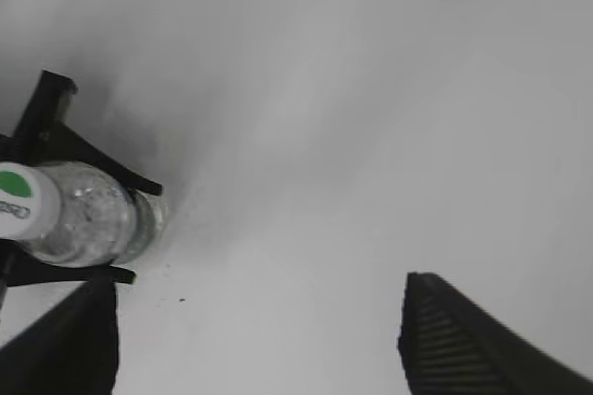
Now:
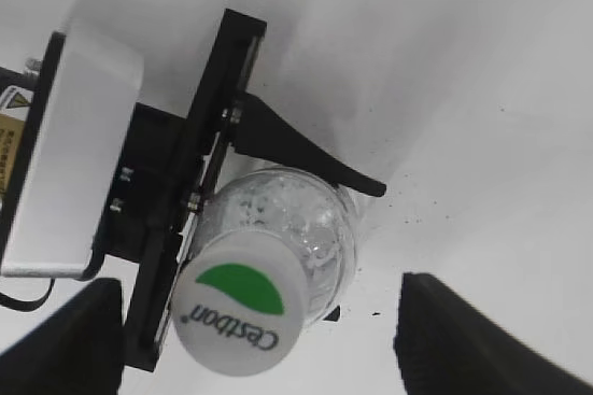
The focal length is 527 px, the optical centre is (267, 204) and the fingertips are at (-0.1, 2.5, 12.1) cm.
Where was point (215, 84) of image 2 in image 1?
[33, 117]
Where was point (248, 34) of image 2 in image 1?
[59, 87]
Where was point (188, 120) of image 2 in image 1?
[14, 139]
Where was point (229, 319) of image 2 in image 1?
[1, 202]
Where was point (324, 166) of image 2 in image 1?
[120, 174]
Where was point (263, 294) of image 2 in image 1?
[20, 186]
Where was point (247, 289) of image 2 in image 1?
[11, 184]
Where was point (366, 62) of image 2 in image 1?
[163, 116]
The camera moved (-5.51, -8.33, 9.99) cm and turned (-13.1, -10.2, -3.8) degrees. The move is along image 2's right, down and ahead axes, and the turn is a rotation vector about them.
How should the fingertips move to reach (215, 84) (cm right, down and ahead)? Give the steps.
Match in image 1: (33, 117)
Lens distortion: small
With the camera's turn undone = (33, 117) rotated by (13.1, 10.2, 3.8) degrees = (137, -17)
Shift in y = -17 − 84 = -101 px
Pixels from centre = -17 − 204 = -221 px
Depth = (focal length × move down − pixels from centre × move ahead) / shift = (527 × (-8.33) − (-221) × 9.99) / (-101) = (-4389.91 − (-2207.79)) / (-101) = -2182.12 / (-101) = 21.6 cm
Right of the camera = (x − centre x) × depth / focal length = (215 − 267) × 21.6 / 527 = -2.1 cm
Down from the camera = (y − centre y) × depth / focal length = (84 − 204) × 21.6 / 527 = -4.9 cm
From the fingertips = (right, down, depth) − fingertips = (-2.1, -4.9, 21.6) − (-0.1, 2.5, 12.1) = (-2.0, -7.4, 9.5) cm
Would closing now pinch that exact spot? no
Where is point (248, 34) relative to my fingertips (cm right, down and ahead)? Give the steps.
Match in image 1: (59, 87)
Lens distortion: small
With the camera's turn undone = (59, 87) rotated by (13.1, 10.2, 3.8) degrees = (162, -50)
Shift in x = 162 − 248 = -86 px
Pixels from centre = 162 − 267 = -105 px
Depth = (focal length × move right − pixels from centre × move ahead) / shift = (527 × (-5.51) − (-105) × 9.99) / (-86) = (-2903.77 − (-1048.95)) / (-86) = -1854.82 / (-86) = 21.6 cm
Right of the camera = (x − centre x) × depth / focal length = (248 − 267) × 21.6 / 527 = -0.8 cm
Down from the camera = (y − centre y) × depth / focal length = (34 − 204) × 21.6 / 527 = -7.0 cm
From the fingertips = (right, down, depth) − fingertips = (-0.8, -7.0, 21.6) − (-0.1, 2.5, 12.1) = (-0.7, -9.5, 9.5) cm
Would closing now pinch that exact spot? no
